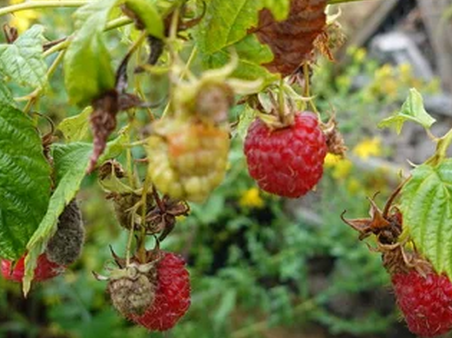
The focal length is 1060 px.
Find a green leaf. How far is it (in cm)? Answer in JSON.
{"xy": [3, 174], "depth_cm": 25.8}
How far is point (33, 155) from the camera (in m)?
0.258
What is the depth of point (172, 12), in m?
0.234
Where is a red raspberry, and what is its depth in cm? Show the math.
Pixel: (286, 155)
Opposite edges: (248, 169), (326, 141)
Size in the image = sqrt((326 - 248)^2 + (169 - 141)^2) = 83 px
Physical size ≈ 2.0 cm
Depth = focal length * physical size / size in the image = 1060 * 2.0 / 83 = 25.5 cm
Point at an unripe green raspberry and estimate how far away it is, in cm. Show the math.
Pixel: (187, 158)
Opposite edges: (149, 161), (227, 155)
Size in the image = sqrt((227 - 149)^2 + (161 - 155)^2) = 78 px
Physical size ≈ 1.6 cm
Depth = focal length * physical size / size in the image = 1060 * 1.6 / 78 = 21.7 cm
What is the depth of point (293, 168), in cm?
25.9
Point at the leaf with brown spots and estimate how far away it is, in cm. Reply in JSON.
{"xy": [296, 25], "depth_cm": 24.4}
